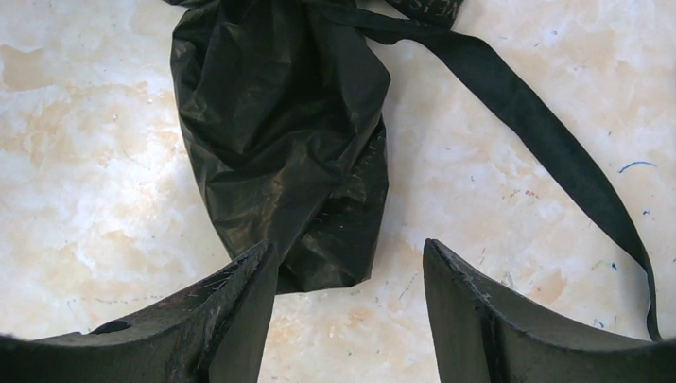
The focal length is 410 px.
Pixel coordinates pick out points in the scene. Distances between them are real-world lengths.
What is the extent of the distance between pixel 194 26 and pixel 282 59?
0.167ft

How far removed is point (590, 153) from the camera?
0.226 metres

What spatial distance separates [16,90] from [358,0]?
0.730 feet

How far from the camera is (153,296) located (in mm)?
256

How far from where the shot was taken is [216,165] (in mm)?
201

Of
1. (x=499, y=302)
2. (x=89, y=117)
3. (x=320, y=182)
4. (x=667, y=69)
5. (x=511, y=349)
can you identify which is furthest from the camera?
(x=89, y=117)

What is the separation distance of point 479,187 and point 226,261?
0.515 feet

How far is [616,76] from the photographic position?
0.735 feet

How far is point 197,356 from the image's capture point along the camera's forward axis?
0.252ft

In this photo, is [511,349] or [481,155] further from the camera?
[481,155]

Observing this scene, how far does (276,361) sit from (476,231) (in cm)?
14.2

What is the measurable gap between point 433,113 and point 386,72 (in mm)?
56

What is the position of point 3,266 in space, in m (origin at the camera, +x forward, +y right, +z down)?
(0.268, -0.212, 0.047)

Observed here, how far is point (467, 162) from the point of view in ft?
0.767

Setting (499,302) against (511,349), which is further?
(499,302)

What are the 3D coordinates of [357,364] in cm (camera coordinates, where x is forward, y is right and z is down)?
(24.1, 1.2, 10.2)

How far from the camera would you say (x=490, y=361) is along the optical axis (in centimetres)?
7.4

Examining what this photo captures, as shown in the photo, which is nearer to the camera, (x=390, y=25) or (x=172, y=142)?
(x=390, y=25)

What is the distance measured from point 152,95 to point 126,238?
9.0 centimetres

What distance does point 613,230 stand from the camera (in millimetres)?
223

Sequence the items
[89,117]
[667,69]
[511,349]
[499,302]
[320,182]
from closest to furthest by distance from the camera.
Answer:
[511,349] → [499,302] → [320,182] → [667,69] → [89,117]

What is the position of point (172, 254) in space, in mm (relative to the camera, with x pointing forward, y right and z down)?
(255, -101, 39)

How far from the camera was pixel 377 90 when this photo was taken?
19.2cm
